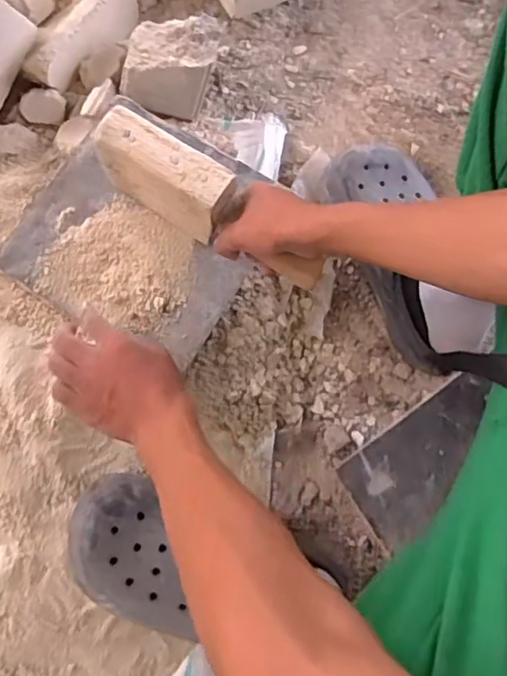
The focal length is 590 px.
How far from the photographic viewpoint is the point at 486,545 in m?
0.374

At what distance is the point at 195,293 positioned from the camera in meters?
0.619

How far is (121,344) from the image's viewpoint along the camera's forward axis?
53.5cm

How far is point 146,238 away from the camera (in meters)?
0.623

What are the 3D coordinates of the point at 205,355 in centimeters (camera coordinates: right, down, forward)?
(-5.5, 0.6, 65.1)

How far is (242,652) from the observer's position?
0.980ft

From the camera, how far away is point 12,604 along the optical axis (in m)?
0.593

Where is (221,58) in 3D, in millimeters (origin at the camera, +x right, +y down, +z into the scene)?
(-45, -390, 735)

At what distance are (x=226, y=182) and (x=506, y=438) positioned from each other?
0.301m

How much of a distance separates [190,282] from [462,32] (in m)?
0.522

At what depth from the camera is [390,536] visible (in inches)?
22.11

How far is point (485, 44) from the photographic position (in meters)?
0.748

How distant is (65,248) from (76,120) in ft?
0.562

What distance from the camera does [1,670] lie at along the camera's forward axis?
60.1 centimetres

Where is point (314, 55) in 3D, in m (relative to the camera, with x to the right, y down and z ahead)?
(0.083, -0.395, 0.742)

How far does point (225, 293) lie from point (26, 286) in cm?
21.3
